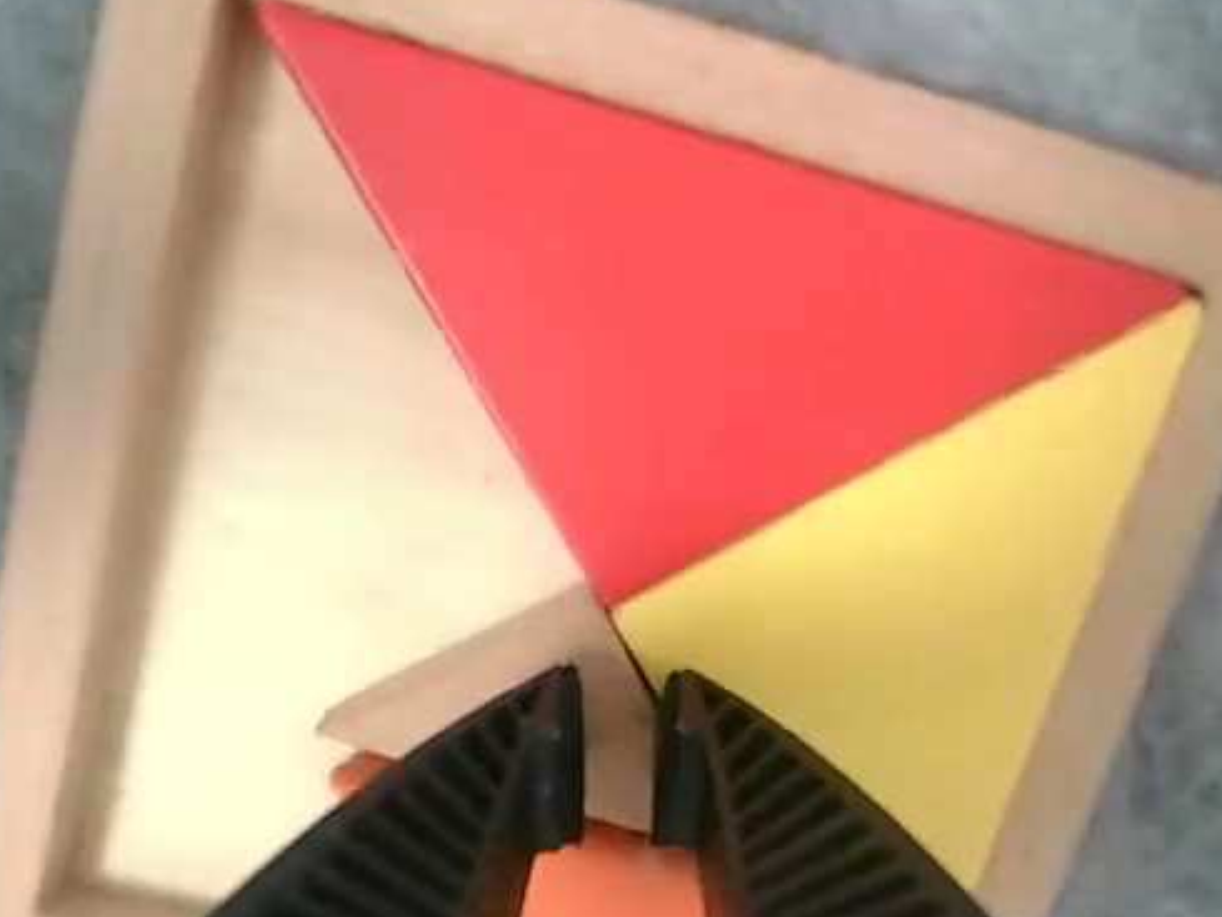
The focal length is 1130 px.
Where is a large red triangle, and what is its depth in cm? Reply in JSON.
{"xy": [698, 323], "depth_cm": 11.1}
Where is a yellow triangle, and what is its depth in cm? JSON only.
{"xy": [898, 618], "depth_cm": 11.7}
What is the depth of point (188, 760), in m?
0.12
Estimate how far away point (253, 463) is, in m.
0.12
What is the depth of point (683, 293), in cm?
11.0
